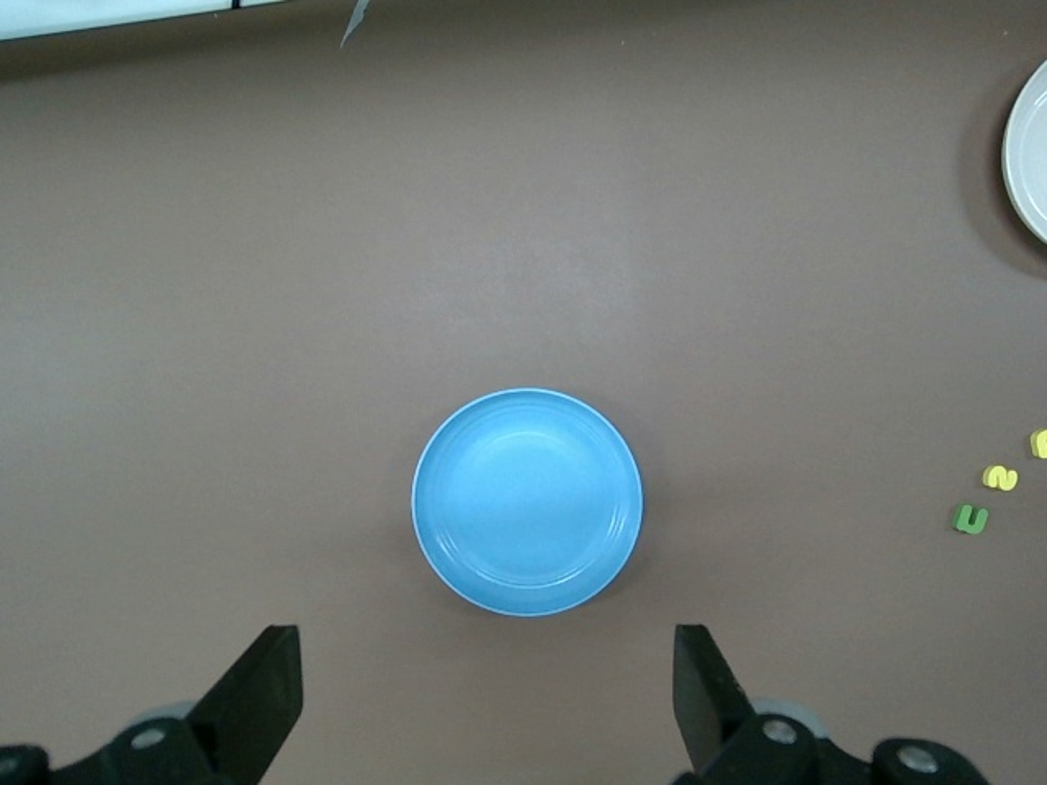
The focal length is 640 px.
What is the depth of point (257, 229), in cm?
56.1
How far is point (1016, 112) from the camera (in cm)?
53.0
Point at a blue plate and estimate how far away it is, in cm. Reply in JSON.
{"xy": [525, 497], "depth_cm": 55.9}
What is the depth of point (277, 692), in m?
0.136
